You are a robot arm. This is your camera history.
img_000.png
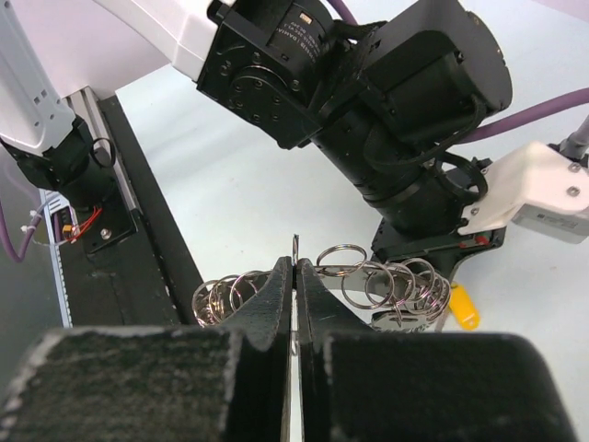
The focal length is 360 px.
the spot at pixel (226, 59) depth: 202 millimetres.
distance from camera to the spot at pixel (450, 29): 171 millimetres.
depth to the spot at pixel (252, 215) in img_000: 475 millimetres.
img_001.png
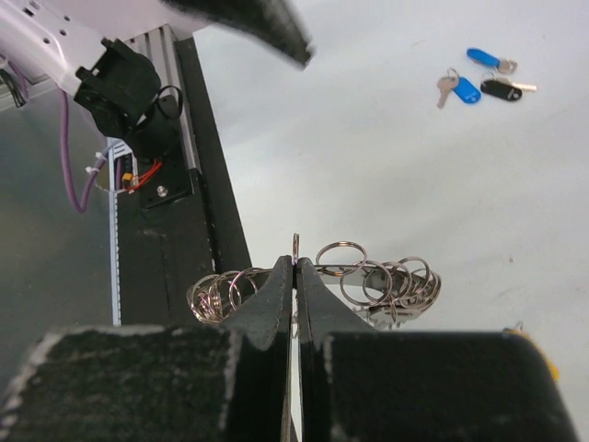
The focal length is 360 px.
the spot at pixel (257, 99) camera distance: 533 millimetres.
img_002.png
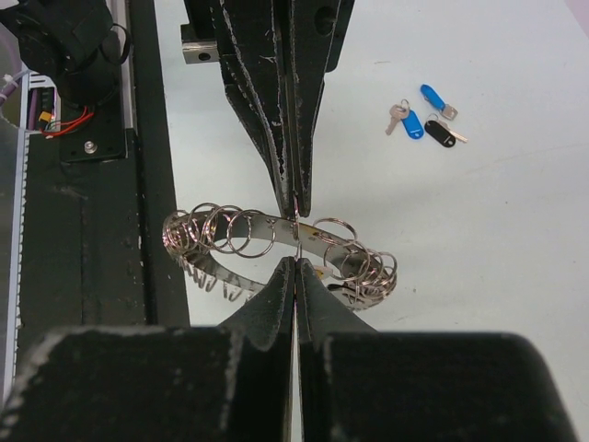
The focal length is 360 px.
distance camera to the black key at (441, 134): 492 millimetres.
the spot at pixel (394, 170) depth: 467 millimetres.
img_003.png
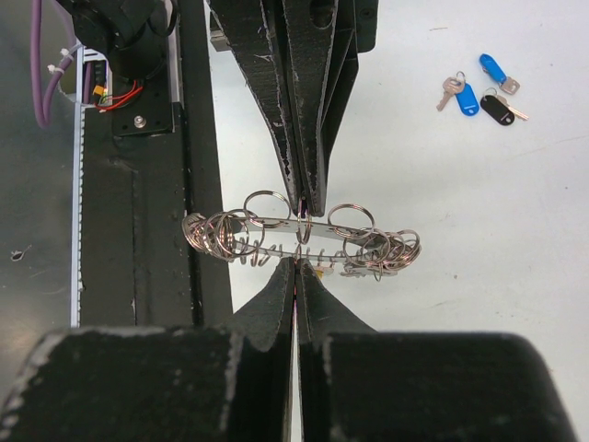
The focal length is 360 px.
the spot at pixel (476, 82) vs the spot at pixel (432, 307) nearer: The spot at pixel (432, 307).
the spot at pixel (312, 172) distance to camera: 151 millimetres.
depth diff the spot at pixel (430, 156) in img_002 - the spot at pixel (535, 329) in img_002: 73 millimetres.
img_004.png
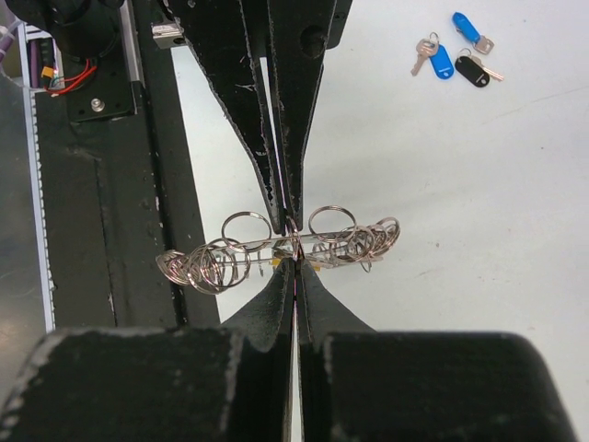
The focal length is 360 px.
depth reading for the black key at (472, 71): 436 millimetres.
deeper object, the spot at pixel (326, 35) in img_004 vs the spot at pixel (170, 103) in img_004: The spot at pixel (170, 103) in img_004.
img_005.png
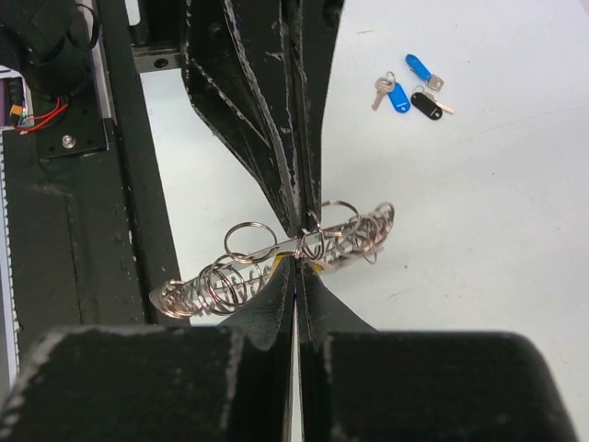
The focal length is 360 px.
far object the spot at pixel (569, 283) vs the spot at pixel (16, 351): The spot at pixel (569, 283).
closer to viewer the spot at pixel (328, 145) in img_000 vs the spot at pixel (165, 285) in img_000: The spot at pixel (328, 145) in img_000.
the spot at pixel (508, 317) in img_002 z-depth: 410 millimetres.
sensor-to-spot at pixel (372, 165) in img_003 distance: 431 millimetres.
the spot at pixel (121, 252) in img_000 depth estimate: 474 millimetres.
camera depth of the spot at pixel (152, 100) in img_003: 440 millimetres.
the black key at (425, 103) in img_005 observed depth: 479 millimetres.
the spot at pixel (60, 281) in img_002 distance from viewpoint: 367 millimetres.
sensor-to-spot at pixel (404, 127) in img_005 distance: 470 millimetres.
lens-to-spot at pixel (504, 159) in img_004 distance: 419 millimetres.
